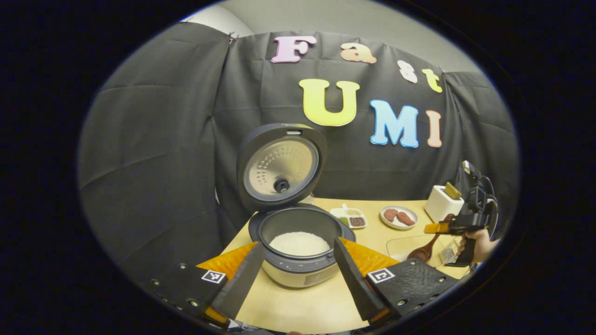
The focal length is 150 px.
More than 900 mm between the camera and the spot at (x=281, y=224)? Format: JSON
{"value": false}

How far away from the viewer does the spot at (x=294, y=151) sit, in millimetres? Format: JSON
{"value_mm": 359}

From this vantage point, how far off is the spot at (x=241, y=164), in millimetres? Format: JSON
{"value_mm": 292}

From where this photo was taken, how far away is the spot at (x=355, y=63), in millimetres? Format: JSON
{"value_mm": 645}

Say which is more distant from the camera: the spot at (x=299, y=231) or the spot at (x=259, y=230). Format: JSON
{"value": "spot at (x=299, y=231)"}

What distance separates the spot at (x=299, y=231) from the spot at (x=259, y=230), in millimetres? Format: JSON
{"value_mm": 172}

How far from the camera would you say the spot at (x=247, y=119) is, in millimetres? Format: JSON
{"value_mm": 778}

